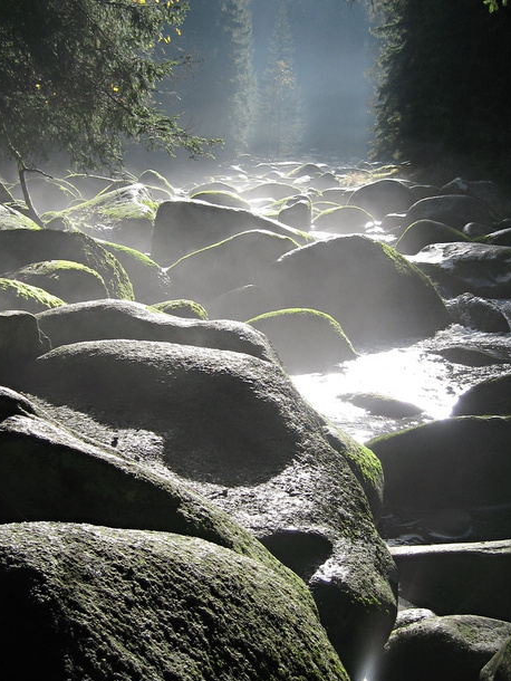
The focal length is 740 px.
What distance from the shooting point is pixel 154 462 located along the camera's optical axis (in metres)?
3.53

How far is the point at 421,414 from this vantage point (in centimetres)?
686

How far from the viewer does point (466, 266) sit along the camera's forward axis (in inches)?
448

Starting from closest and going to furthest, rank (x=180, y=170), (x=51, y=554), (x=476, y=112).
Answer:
(x=51, y=554) → (x=476, y=112) → (x=180, y=170)

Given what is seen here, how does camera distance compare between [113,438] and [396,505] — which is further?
[396,505]

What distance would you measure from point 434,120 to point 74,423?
87.9 ft

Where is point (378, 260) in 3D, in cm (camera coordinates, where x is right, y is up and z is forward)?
(161, 105, 958)

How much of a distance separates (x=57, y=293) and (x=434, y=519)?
4.04 meters

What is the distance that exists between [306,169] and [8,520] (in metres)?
35.7

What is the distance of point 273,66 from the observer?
220ft

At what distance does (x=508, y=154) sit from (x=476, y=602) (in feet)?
71.8

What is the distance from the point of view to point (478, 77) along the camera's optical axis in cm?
2572

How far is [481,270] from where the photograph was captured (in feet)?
37.0

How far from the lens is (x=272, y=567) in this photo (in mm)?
2601

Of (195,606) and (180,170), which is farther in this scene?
(180,170)

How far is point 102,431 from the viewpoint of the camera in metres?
3.76

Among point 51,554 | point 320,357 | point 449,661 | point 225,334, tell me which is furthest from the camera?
point 320,357

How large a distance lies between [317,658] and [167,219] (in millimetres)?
10474

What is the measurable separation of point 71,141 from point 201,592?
24.4 feet

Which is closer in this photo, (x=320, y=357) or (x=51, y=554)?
(x=51, y=554)

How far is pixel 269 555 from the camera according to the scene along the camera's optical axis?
275 cm

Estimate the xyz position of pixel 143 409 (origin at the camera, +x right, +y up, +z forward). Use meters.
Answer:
(-0.59, -0.35, 3.94)

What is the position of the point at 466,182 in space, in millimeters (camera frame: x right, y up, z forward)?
(6361, 4753, 21723)
